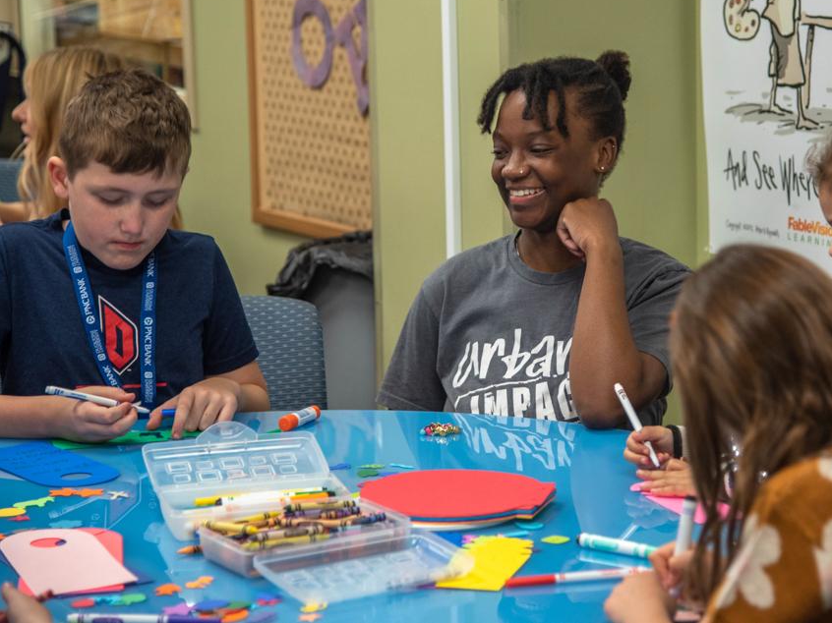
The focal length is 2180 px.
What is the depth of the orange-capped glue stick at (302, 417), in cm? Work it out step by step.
Edge pixels: (277, 426), (321, 412)
Actual size parallel to the image plane: about 5.8 cm
Size in pixels = sqrt((321 - 277)^2 + (426 - 412)^2) = 46 px
Depth = focal length * actual size / size in pixels = 2180 * 5.8 / 46 = 274.9 cm
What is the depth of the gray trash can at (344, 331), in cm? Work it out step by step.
Edge pixels: (322, 239), (328, 408)
Actual size parallel to the image plane: about 35.5 cm
Size in pixels = sqrt((328 - 322)^2 + (408 - 239)^2) = 169 px
Depth = focal length * actual size / size in pixels = 2180 * 35.5 / 169 = 457.9 cm
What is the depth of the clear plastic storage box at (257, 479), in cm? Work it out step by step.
Edge pixels: (157, 498), (322, 450)
Actual size parallel to the image plane: about 19.5 cm
Size in pixels = sqrt((322 - 157)^2 + (498 - 450)^2) = 172 px
Depth = focal length * actual size / size in pixels = 2180 * 19.5 / 172 = 247.2 cm
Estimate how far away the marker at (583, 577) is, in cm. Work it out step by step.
Edge pixels: (506, 582), (645, 569)
Actual size parallel to the image plane: about 14.0 cm
Size in pixels = sqrt((645 - 506)^2 + (582 - 569)^2) = 140 px
Depth = focal length * actual size / size in pixels = 2180 * 14.0 / 140 = 218.0 cm
